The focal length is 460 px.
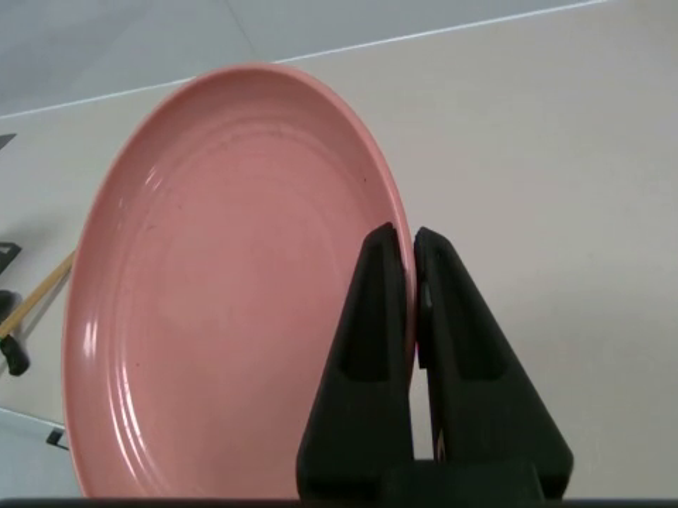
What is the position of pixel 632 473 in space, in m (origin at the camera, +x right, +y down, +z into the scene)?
(0.161, 0.121, 0.240)

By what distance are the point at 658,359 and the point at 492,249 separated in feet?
0.464

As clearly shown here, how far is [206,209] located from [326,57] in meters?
0.602

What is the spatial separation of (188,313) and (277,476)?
0.224 feet

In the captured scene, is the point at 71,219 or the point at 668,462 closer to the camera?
the point at 668,462

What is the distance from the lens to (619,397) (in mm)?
265

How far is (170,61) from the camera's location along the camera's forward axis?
88.0cm

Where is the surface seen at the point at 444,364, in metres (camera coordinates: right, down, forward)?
(0.019, 0.020, 0.082)

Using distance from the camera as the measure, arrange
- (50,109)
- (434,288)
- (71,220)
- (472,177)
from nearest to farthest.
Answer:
(434,288) → (472,177) → (71,220) → (50,109)

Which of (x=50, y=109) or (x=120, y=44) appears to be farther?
(x=50, y=109)

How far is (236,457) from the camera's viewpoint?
0.155 meters

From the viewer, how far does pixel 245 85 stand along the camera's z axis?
0.500 feet

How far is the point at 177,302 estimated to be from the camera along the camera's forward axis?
0.181m

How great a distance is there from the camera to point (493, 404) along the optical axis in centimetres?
7.5

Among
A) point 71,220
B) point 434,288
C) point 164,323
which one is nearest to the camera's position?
point 434,288

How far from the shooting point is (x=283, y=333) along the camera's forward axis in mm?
151

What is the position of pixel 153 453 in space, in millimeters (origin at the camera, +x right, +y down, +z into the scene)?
(-68, 74, 176)

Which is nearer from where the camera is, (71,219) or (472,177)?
(472,177)

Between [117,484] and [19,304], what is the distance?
1.755 ft

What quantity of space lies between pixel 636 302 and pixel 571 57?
0.313 meters

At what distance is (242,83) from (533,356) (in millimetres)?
253

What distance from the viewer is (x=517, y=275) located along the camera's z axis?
0.344 metres

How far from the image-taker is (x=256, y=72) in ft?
0.487
